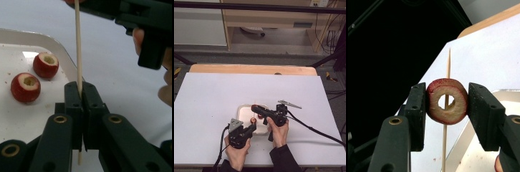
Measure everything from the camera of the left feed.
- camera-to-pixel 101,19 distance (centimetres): 45
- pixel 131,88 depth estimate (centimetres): 28
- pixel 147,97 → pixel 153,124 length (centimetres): 6
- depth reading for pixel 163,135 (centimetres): 24
